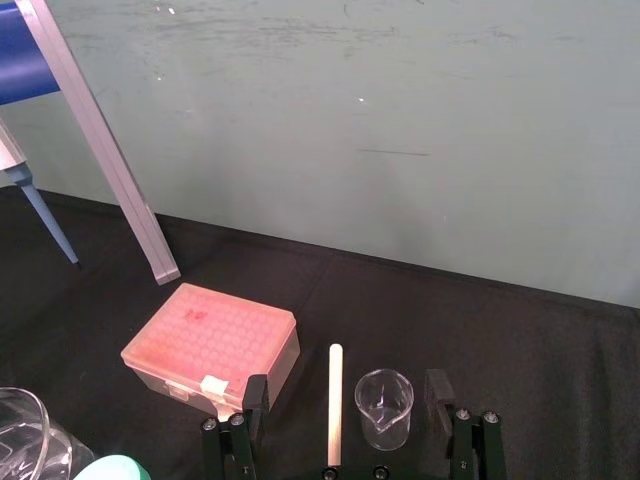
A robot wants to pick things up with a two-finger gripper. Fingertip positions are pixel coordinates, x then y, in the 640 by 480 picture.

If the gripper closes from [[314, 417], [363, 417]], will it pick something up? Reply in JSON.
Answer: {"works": true}

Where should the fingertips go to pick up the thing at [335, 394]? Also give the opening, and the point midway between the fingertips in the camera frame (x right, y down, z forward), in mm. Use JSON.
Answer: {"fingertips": [[313, 417], [364, 416]], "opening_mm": 28, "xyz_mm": [8, 95, 220]}

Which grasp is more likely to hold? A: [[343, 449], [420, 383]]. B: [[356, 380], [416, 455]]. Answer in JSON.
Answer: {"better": "B", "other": "blocked"}

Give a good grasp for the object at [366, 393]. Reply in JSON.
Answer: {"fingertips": [[359, 368], [413, 471]]}

